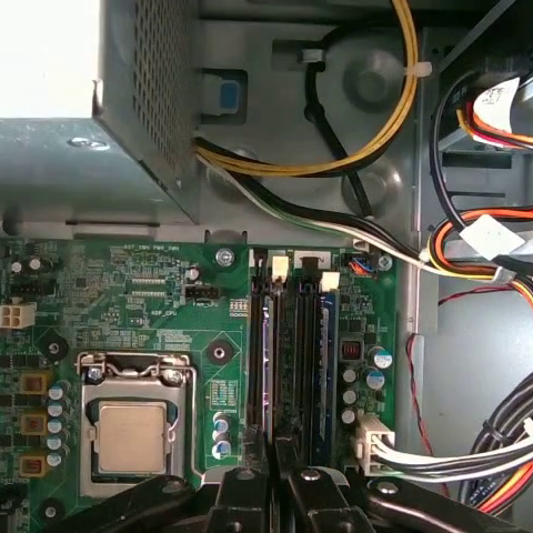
Query: From the viewpoint of someone standing in front of the camera but facing away from the lens, on which side, right or left, does the processor socket sit relative to the white plug?
Result: left
Query: Copying the photo's arrangement of the white plug and the processor socket onto a shelf, which side would the white plug occupy, left or right?
Result: right
